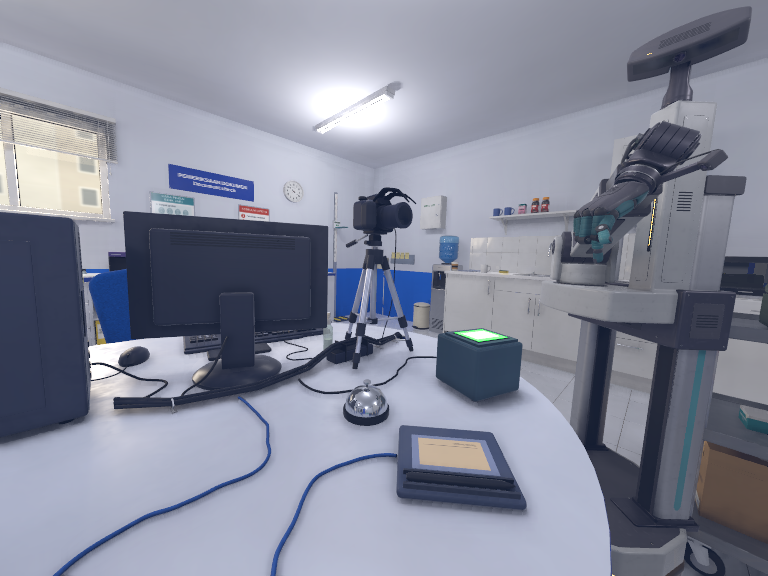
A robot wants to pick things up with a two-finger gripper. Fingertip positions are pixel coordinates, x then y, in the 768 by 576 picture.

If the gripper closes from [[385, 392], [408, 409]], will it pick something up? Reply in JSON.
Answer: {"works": false, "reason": "misses"}

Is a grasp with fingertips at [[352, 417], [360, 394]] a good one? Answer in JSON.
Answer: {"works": true}

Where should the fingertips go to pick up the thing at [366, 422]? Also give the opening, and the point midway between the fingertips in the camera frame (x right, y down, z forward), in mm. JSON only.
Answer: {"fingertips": [[341, 406], [390, 405]], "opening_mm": 90, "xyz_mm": [-32, 216, 517]}

